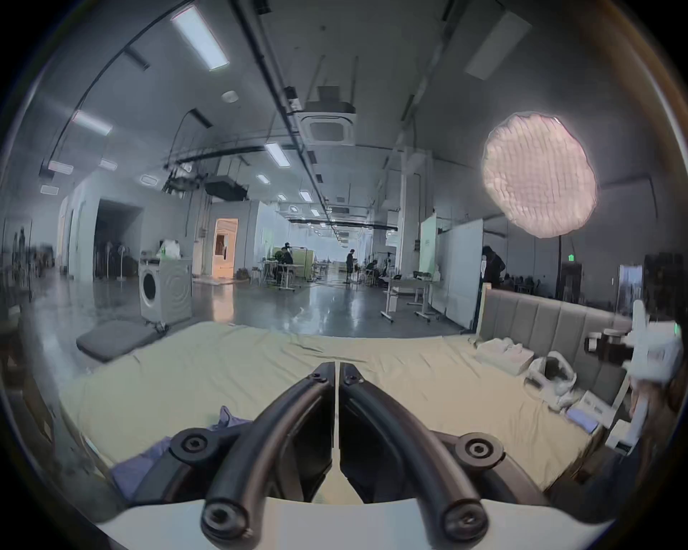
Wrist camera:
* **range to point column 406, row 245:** 16.4ft
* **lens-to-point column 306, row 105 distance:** 8.2ft
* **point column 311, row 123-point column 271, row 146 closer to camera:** point column 311, row 123
